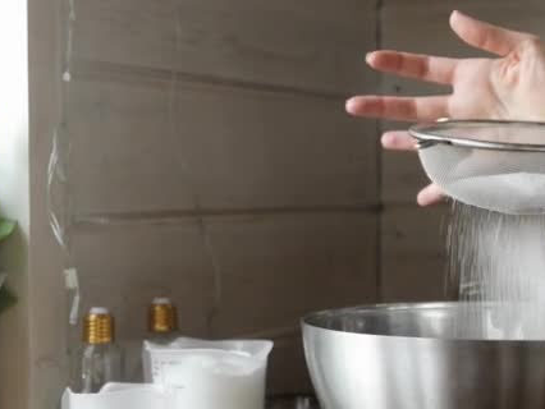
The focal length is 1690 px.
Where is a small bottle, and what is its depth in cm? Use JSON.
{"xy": [100, 352], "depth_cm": 135.2}
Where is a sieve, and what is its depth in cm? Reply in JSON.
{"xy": [530, 161], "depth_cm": 125.2}
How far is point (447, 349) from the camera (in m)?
1.160
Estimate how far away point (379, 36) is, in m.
1.838
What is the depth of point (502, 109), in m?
1.441
